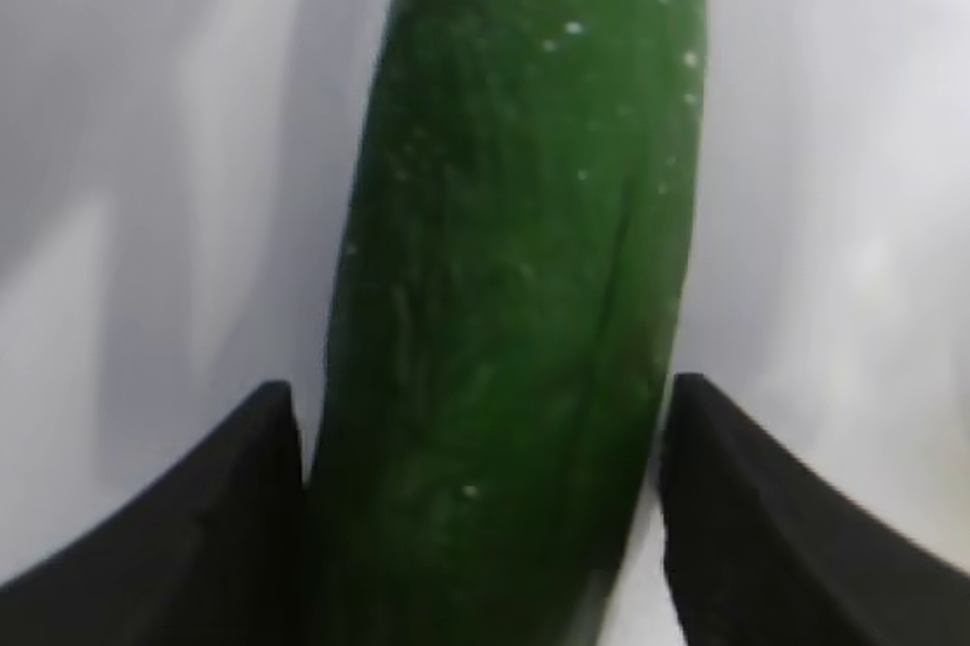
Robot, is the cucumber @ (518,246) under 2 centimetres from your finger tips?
no
